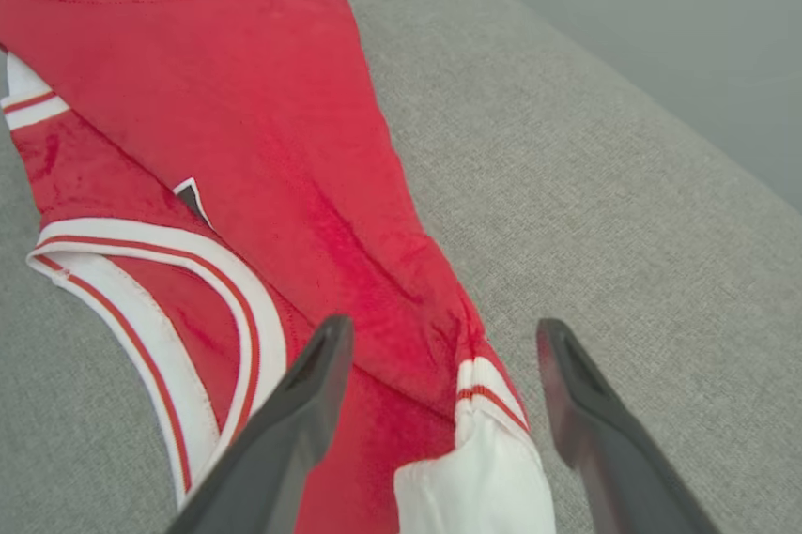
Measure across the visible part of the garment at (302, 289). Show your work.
Physical size ≈ 14.3 cm
Opposite edges: (133, 363), (427, 235)
Size in the image = √((427 − 133)² + (363 − 235)²) = 321 px
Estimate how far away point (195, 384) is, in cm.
19.6
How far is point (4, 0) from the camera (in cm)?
22.3
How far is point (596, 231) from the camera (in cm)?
24.7
